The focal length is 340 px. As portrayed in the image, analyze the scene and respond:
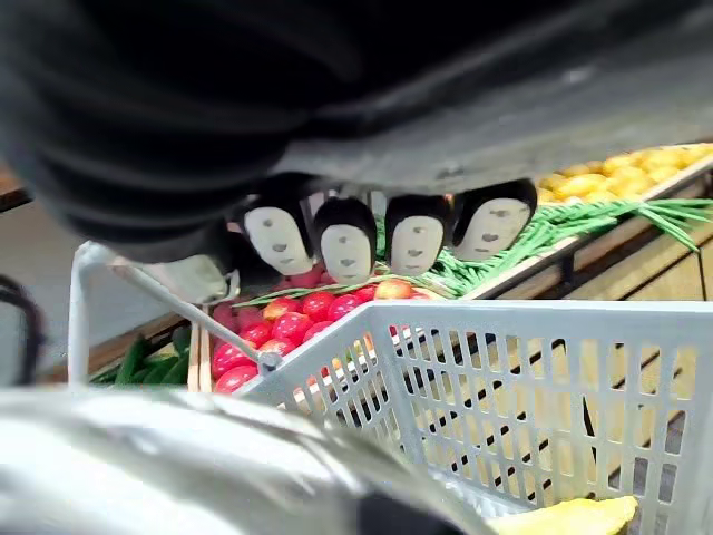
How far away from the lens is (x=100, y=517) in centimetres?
7.0

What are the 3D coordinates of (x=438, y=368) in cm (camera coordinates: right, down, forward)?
(7.5, 7.3, 27.9)

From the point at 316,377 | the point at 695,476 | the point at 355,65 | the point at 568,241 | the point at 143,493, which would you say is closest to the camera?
the point at 355,65

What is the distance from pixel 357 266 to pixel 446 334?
0.605 ft

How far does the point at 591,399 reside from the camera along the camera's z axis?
206 mm

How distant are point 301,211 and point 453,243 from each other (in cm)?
4.5

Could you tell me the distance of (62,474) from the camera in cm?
7.5

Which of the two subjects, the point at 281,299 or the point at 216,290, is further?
the point at 281,299

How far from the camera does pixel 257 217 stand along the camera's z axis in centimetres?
8.1

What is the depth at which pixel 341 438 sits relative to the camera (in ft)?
0.500

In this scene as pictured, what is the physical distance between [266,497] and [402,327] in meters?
0.201

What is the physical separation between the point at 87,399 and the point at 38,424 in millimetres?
14

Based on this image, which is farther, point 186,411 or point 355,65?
point 186,411

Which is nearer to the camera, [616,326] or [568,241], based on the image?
[616,326]

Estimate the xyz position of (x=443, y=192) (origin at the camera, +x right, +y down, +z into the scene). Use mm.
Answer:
(21, -19, 74)

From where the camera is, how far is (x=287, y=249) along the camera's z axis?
91 millimetres

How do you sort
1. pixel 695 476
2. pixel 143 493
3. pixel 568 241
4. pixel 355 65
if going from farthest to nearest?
pixel 568 241 → pixel 695 476 → pixel 143 493 → pixel 355 65

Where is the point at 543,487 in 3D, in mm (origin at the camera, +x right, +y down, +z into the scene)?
(148, 157, 255)

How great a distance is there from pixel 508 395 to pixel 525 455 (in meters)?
0.067

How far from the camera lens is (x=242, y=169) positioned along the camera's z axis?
63mm

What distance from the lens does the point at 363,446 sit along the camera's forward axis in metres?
0.171

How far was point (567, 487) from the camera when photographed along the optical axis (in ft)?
0.751
